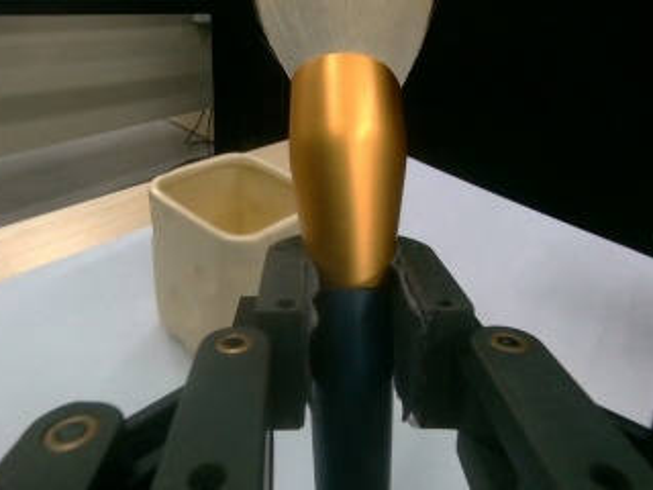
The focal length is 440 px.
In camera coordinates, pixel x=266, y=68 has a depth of 1425 millimetres.
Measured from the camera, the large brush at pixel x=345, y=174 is 73 millimetres away.
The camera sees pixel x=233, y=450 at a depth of 49 millimetres.
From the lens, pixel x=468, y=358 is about 70 millimetres away.
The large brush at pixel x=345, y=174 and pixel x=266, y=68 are 1477 millimetres apart.
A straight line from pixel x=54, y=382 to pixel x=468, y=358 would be 260 millimetres long.
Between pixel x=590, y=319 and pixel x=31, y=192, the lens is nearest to pixel x=590, y=319.
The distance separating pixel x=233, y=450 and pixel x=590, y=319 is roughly 417 millimetres.
